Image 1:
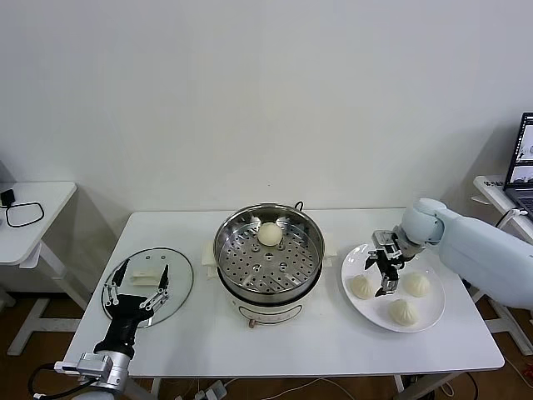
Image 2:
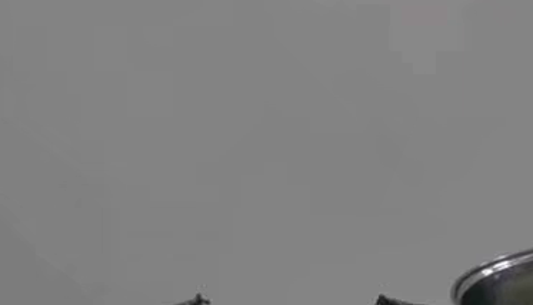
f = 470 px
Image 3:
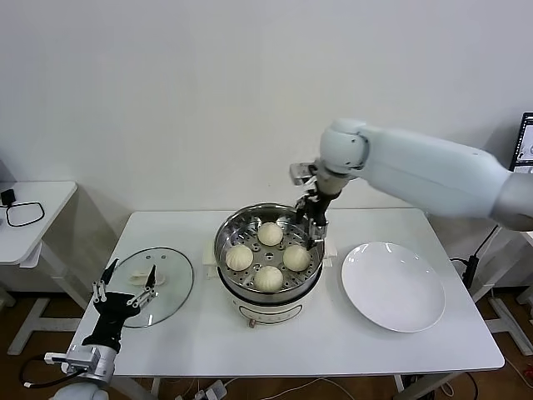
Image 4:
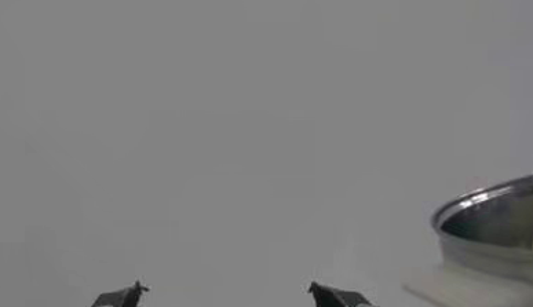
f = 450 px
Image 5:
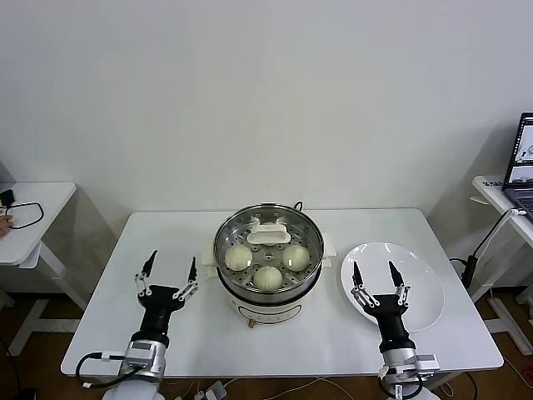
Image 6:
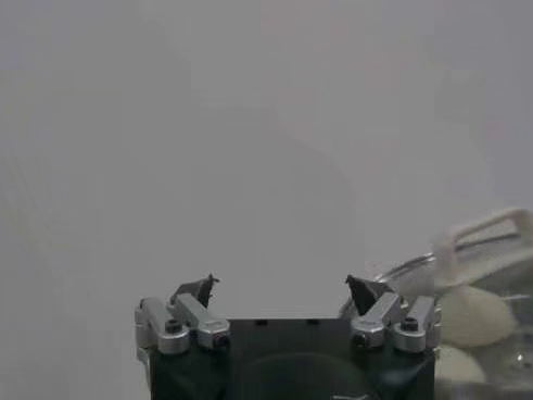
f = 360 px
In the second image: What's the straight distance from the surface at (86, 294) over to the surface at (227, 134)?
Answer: Between the surface at (86, 294) and the surface at (227, 134), the distance is 0.297 metres.
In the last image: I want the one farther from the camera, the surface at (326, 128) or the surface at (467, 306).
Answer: For the surface at (326, 128) versus the surface at (467, 306), the deeper object is the surface at (326, 128).
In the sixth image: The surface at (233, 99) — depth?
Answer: The camera is separated from the surface at (233, 99) by 0.597 metres.
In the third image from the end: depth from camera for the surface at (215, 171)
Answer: From the look of it, the surface at (215, 171) is 0.625 metres from the camera.
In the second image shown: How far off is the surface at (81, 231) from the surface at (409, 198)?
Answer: Measured in 3D, the distance from the surface at (409, 198) to the surface at (81, 231) is 0.453 metres.
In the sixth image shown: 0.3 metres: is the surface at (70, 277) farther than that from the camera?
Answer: Yes
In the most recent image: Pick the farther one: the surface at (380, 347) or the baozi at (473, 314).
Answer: Of the surface at (380, 347) and the baozi at (473, 314), the one sitting further away is the baozi at (473, 314).
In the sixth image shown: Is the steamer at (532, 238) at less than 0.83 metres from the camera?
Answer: Yes
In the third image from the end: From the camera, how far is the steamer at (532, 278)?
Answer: The depth at the steamer at (532, 278) is 0.280 metres.
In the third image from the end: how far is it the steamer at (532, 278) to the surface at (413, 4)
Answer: The Euclidean distance from the steamer at (532, 278) to the surface at (413, 4) measures 0.455 metres.
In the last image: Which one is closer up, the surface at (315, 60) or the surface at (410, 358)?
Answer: Of the surface at (315, 60) and the surface at (410, 358), the camera is closer to the surface at (410, 358).
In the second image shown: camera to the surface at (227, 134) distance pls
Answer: The camera's distance to the surface at (227, 134) comes out to 0.637 metres.
